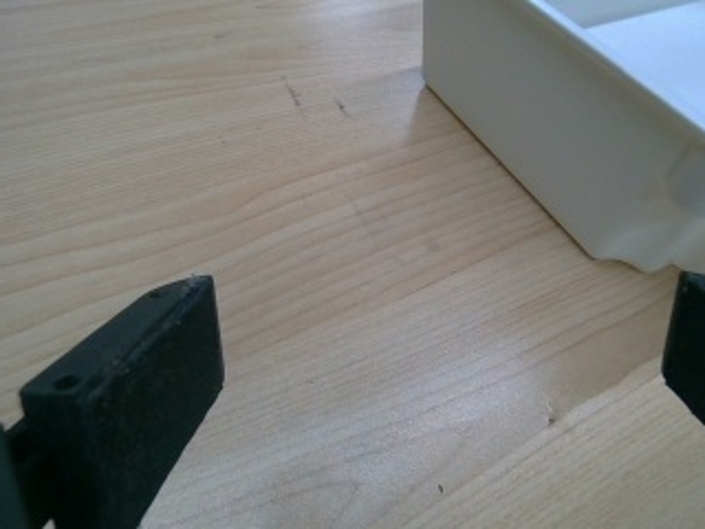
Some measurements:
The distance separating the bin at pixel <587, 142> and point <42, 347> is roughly 20.4 centimetres.
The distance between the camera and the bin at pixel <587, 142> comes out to 16.7 centimetres.
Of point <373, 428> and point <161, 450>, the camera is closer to point <161, 450>.
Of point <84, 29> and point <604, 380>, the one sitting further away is point <84, 29>.
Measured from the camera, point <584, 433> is 15.0 centimetres away.
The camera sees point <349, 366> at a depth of 16.6 centimetres.
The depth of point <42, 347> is 17.1 centimetres.
